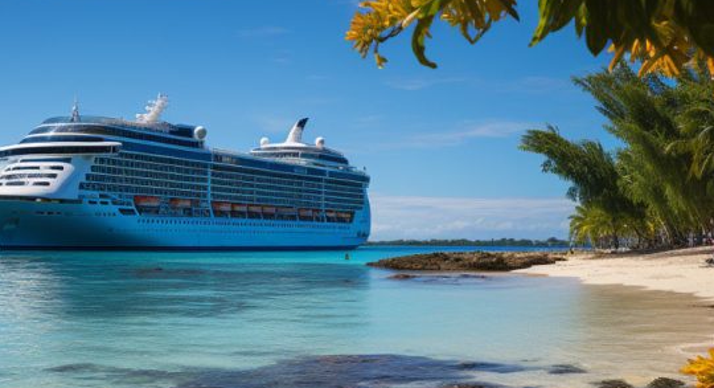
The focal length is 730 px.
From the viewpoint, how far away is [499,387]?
287 inches

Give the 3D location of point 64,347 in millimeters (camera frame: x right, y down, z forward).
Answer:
(-4507, 2355, 10640)

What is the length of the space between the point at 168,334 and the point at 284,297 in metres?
8.51

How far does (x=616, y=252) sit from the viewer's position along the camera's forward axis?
172 feet

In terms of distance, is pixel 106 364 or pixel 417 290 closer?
pixel 106 364

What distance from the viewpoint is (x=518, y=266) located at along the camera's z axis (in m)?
40.2

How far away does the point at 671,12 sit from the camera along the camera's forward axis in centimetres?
131

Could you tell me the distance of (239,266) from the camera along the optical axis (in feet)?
134

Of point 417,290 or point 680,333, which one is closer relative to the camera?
point 680,333

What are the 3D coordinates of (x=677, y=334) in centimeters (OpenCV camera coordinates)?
(451, 202, 1082)

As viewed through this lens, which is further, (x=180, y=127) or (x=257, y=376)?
(x=180, y=127)

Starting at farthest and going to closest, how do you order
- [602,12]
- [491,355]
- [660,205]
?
1. [660,205]
2. [491,355]
3. [602,12]

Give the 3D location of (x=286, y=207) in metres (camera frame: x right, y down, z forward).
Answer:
(-7.68, 1.46, 77.40)

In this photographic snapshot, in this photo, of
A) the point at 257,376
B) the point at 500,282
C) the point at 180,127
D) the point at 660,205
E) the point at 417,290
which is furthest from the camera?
the point at 180,127

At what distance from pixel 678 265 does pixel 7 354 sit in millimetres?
26853

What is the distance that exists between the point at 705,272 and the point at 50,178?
46.4m

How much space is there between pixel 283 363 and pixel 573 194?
42.4 m

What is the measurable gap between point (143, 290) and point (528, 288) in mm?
12574

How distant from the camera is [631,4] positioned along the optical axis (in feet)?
3.87

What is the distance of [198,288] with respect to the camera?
2397 cm

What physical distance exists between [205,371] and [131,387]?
1.22 metres

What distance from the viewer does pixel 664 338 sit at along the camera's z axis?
412 inches

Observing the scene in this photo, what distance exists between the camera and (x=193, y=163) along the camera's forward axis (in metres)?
67.9
